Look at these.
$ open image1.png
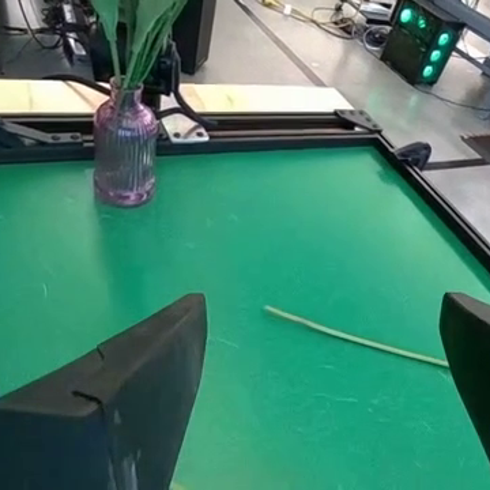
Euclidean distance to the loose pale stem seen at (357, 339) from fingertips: 33.0 cm
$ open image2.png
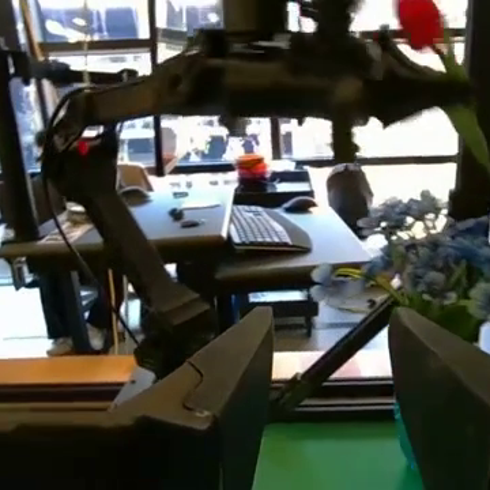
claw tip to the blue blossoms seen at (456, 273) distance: 27.6 cm
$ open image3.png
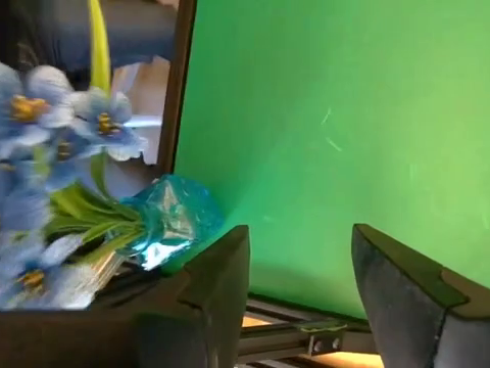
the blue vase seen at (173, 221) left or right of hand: left
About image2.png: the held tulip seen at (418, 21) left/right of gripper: right
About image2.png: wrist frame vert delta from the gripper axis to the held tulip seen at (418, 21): 10.6 cm up
